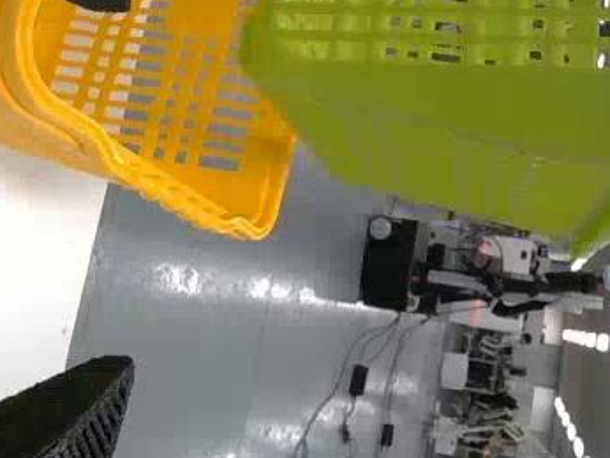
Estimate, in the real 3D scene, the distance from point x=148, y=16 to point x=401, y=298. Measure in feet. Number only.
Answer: 13.1
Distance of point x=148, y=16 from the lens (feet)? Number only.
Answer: 1.7
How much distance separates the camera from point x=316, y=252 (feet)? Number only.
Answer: 11.7
